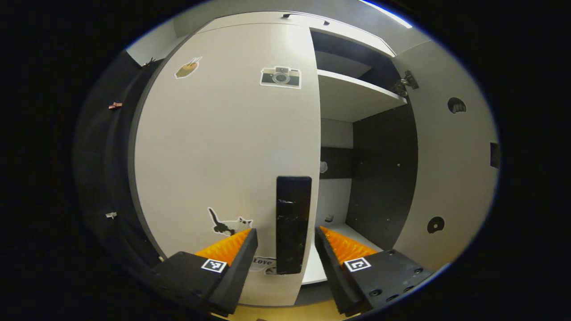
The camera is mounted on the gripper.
I want to know how far the black handle at (292, 223) is from the camera. (in cm) A rough figure will do.
=> I'd say 11 centimetres.
I want to know how far the surface at (303, 84) is from the camera. (in cm) A rough figure will do.
=> I'd say 14 centimetres.
I want to know how far the cat sticker at (228, 224) is from the camera. (in cm) A rough figure will do.
=> I'd say 14 centimetres.
I want to know how far the white shelf at (352, 96) is from the camera. (in cm) A rough figure will do.
=> I'd say 24 centimetres.
I want to know how far the surface at (226, 137) is from the camera. (in cm) A rough figure will do.
=> I'd say 13 centimetres.
I want to know how far the surface at (339, 69) is from the camera. (in cm) A rough figure will do.
=> I'd say 32 centimetres.
What's the camera's distance to the surface at (345, 177), in cm? A rough figure will do.
=> Estimated at 46 centimetres.
